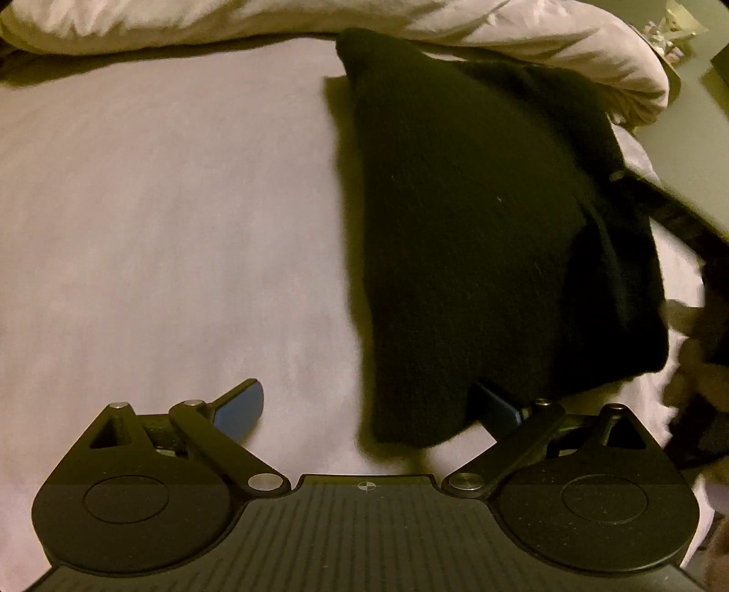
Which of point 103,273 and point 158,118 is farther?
point 158,118

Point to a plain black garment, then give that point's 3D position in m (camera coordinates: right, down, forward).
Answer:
(478, 237), at (0.055, -0.030, 0.156)

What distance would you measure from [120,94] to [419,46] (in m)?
0.346

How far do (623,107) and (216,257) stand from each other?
0.716m

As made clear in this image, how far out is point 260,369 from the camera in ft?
0.556

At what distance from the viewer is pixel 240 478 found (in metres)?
0.061

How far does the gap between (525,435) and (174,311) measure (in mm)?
182

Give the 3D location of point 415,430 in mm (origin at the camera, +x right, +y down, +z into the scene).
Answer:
(22, 57, 136)

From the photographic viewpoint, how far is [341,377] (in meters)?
0.180

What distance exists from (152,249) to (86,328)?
6.8 centimetres

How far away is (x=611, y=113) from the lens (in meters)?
0.435

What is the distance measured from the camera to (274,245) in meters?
0.198

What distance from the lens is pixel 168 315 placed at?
0.171 m

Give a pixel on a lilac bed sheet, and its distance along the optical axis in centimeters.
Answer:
(159, 227), 18.9 centimeters

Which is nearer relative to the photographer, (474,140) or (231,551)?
(231,551)

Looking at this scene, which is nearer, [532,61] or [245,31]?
[245,31]

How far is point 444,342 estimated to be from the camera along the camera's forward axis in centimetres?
14.4

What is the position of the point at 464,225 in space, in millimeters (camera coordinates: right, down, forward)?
(48, -35, 155)

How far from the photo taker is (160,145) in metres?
0.210
